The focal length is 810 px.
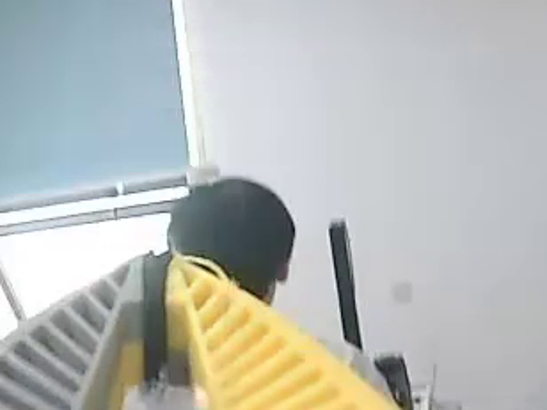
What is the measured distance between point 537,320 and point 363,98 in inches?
27.79

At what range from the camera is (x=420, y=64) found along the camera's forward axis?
7.180 ft

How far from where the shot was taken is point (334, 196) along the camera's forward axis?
224.2 cm

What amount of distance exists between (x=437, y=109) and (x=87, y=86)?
1.053m

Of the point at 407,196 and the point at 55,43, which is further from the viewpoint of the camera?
the point at 55,43

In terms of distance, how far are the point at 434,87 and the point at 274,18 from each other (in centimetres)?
49.0

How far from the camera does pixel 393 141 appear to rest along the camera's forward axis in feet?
7.233

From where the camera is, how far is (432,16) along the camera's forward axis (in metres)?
2.184

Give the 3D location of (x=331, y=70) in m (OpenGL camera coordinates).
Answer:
(0.162, 0.376, -2.251)

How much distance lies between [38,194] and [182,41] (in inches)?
26.17

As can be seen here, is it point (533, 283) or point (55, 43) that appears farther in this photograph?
point (55, 43)

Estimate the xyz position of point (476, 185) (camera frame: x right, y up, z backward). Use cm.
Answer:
(52.0, 5.4, -215.0)

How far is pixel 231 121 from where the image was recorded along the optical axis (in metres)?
2.324

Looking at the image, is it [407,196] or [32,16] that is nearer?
[407,196]

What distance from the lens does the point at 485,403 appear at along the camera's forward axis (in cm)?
213.2

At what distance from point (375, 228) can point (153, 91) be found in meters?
0.770

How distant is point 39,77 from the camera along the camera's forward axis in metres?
2.500

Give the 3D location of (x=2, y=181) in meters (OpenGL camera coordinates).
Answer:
(-0.866, 0.070, -2.527)

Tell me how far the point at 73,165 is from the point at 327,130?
0.803 m

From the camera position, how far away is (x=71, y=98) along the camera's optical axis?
8.101 feet

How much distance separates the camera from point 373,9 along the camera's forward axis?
87.48 inches
